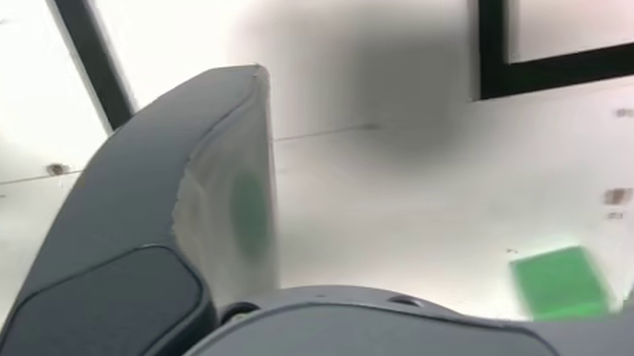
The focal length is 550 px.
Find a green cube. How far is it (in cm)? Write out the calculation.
Position in the image: (557, 281)
Opposite edges: (519, 297), (602, 277)
Span in pixels = sqrt((602 - 519)^2 + (297 - 277)^2) = 85 px
True span: about 4.6 cm
Distance = focal length * true span / span in pixels = 550 * 4.6 / 85 = 29.8 cm
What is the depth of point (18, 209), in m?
0.33
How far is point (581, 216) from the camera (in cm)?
30.8
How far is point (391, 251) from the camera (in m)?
0.33
